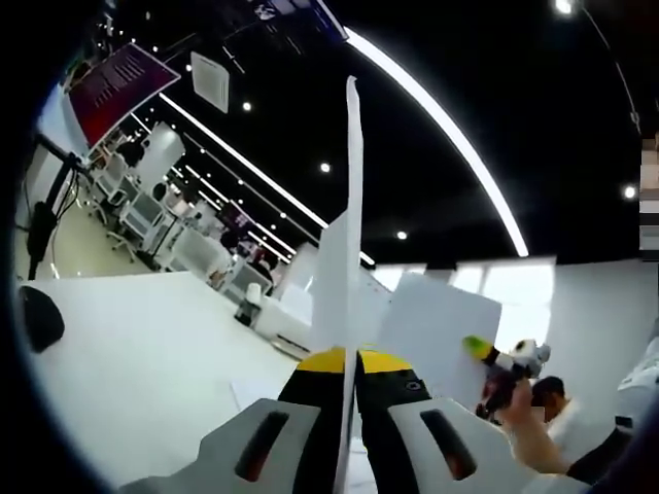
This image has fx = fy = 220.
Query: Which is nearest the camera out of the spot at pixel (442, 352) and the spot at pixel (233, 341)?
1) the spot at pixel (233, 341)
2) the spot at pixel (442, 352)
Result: 2
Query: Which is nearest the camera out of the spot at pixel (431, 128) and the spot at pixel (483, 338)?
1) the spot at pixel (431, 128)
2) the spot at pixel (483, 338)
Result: 2
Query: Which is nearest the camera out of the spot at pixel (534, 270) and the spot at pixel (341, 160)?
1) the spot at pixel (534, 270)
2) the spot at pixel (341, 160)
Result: 1
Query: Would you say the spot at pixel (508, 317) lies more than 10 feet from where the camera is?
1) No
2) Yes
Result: 1
